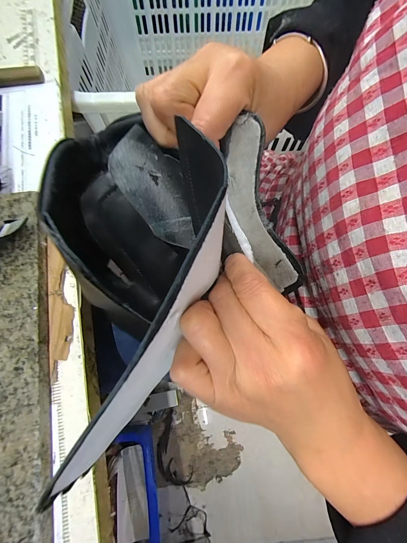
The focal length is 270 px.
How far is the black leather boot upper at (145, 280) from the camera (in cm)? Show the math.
Edges: (67, 139), (64, 493)
Real size ≈ 25.8 cm
Size in pixels = sqrt((67 - 64)^2 + (493 - 139)^2) = 354 px
Distance from the camera = focal length * real size / size in pixels = 270 * 25.8 / 354 = 19.7 cm
